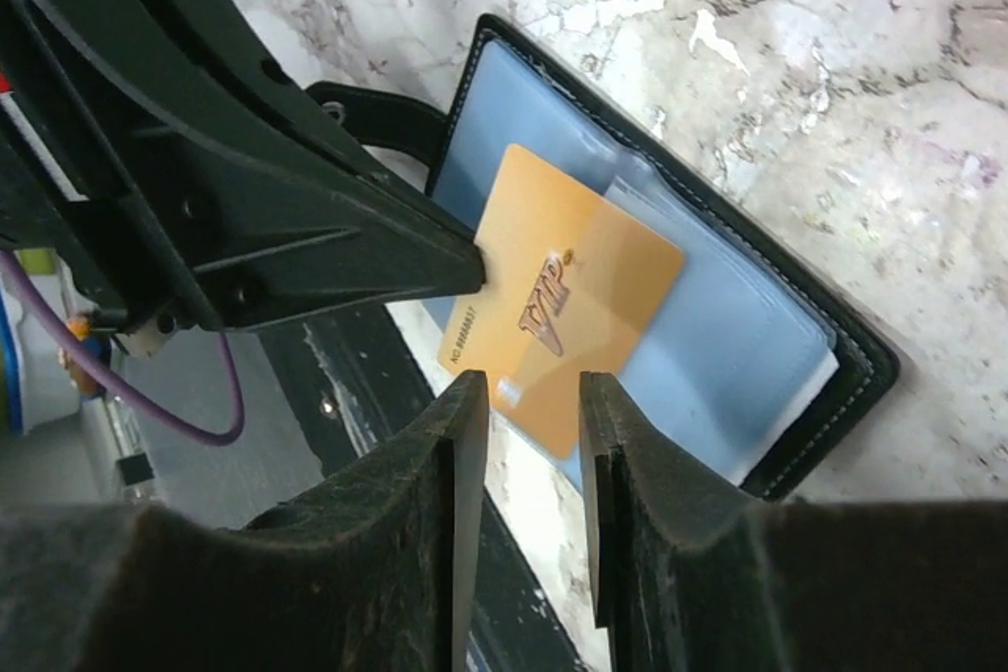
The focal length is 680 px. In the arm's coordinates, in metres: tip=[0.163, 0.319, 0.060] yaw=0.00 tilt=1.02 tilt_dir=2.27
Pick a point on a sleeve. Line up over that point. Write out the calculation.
Sleeve: at (732, 339)
Going straight down, the gripper lands at: (648, 352)
Offset right in the picture ~ 0.023 m
Offset up in the picture ~ 0.007 m
Picture right, in the arm's axes = (cos(yaw), sin(yaw)) = (cos(0.00), sin(0.00)) = (1.000, 0.000)
Picture up, in the arm's axes = (-sin(yaw), cos(yaw)) = (0.000, 1.000)
Move = offset right * picture right + offset up * picture up = 0.023 * (1.000, 0.000) + 0.007 * (0.000, 1.000) = (0.023, 0.007) m
New position = tip + move = (0.163, 0.319) + (0.023, 0.007) = (0.186, 0.326) m
Length of the move = sqrt(0.023**2 + 0.007**2) = 0.024 m
Already lined up (within 0.02 m)? 0.024 >= 0.02, so no
